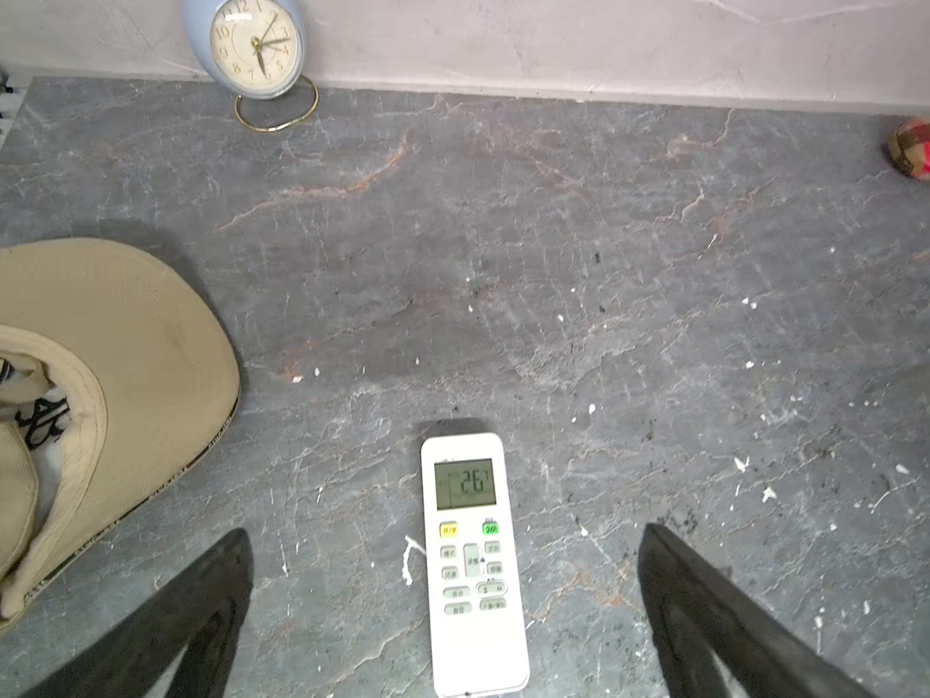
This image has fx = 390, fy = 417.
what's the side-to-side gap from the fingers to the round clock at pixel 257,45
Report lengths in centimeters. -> It comes to 14.6 centimeters to the left.
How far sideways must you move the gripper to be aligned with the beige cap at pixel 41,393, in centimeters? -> Estimate: 25.9 centimeters to the left.
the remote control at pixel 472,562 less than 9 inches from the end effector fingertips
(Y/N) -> Y.
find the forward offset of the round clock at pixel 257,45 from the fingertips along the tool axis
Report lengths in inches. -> 12.3 inches from the fingertips.
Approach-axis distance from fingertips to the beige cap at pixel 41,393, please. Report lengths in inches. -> 5.9 inches or so.
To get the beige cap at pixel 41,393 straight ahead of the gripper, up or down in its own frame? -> It's down.
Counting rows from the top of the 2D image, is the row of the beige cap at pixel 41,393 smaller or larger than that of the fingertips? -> The row number is smaller for the beige cap at pixel 41,393.
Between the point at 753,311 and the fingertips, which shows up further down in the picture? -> The fingertips are further down in the picture.
